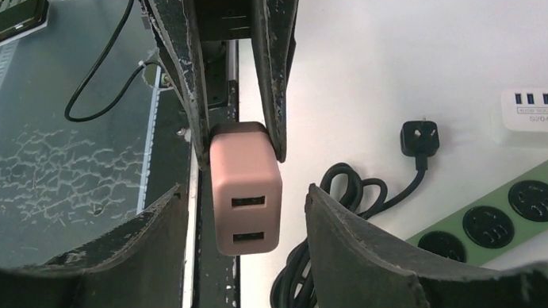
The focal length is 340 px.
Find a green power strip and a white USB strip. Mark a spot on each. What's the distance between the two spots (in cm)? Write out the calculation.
Green power strip: pixel (515, 210), depth: about 28.5 cm
White USB strip: pixel (542, 115), depth: about 31.2 cm
Offset in the image plane: about 9.5 cm
Depth offset = 31.2 - 28.5 = 2.7 cm
Distance = sqrt(offset in the image plane^2 + depth offset^2) = sqrt(9.5^2 + 2.7^2) = 9.9 cm
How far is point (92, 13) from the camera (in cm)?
66.3
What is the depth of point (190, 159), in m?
0.437
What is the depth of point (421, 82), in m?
0.394
